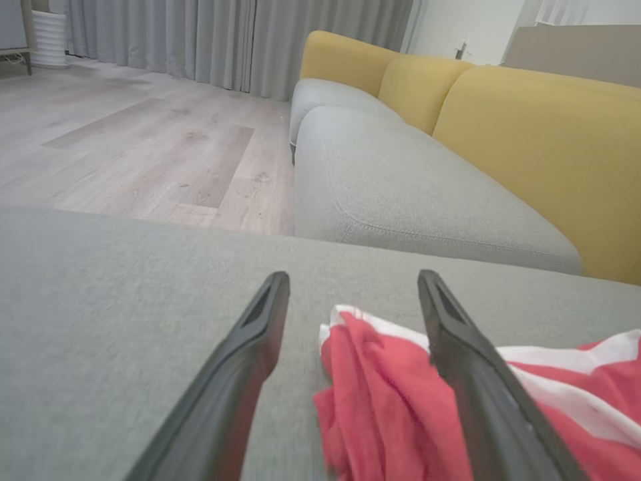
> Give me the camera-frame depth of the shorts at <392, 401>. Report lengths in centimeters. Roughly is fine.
The range from the camera to the shorts at <392, 401> is 14 centimeters.
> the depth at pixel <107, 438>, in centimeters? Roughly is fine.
From the lens, pixel <107, 438> is about 15 centimeters away.
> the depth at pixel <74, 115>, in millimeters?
The depth of pixel <74, 115> is 1702 millimeters.
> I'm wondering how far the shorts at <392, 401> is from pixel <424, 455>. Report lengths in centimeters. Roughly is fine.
Going straight from pixel <424, 455> to the shorts at <392, 401> covers 3 centimeters.
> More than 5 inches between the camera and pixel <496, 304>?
Yes.
